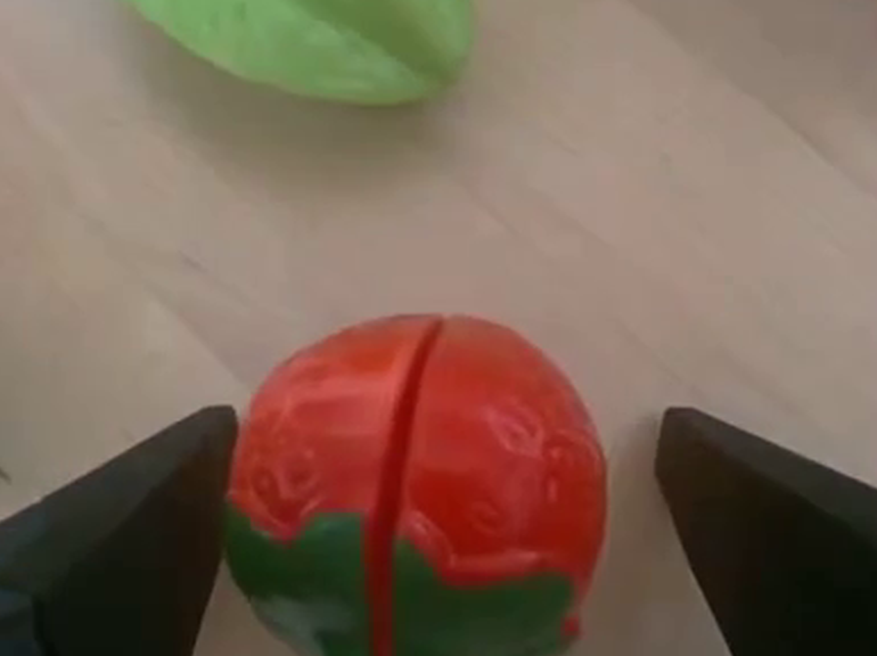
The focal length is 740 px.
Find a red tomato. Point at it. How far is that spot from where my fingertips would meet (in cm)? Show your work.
Where the fingertips would meet: at (465, 442), depth ≈ 10.9 cm
Red tomato: at (408, 509), depth ≈ 6.8 cm
Forward = object depth - fingertip depth = 6.8 - 10.9 = -4.1 cm
Right of the fingertips ≈ -0.9 cm
Down from the fingertips ≈ -0.1 cm
Distance = √(forward² + right² + down²) = √((-4.1)² + (-0.9)² + (-0.1)²) = 4.2 cm
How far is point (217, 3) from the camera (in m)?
0.10
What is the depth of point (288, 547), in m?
0.07
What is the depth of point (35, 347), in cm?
11.5
